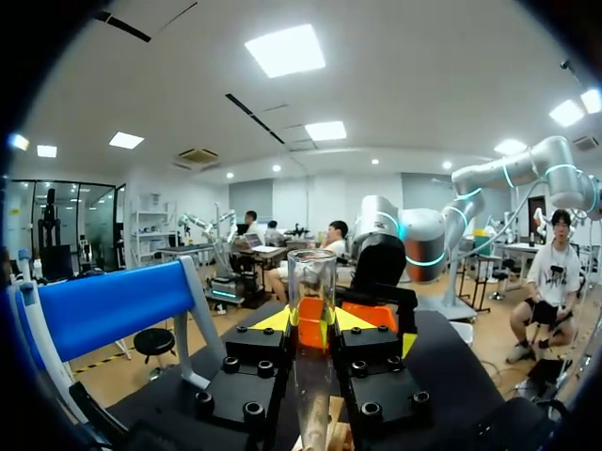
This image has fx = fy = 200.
- What's the z-distance of the spot at pixel (241, 186) from the camera (meters)?
- 6.02 m
- Is the spot at pixel (281, 183) in front of the spot at pixel (152, 206), as seen from the camera?
- no
- What's the depth to the spot at pixel (309, 234) (meters)?
- 5.14 m
- From this vantage point, how far off is the spot at pixel (384, 187) (meters)?
- 5.02 m
- Tell me how far into the scene the spot at pixel (258, 169) sits, measured from the camera. (in meters)
- 4.78 m
- What's the range from the camera to the spot at pixel (236, 178) (meters)?
- 5.47 m
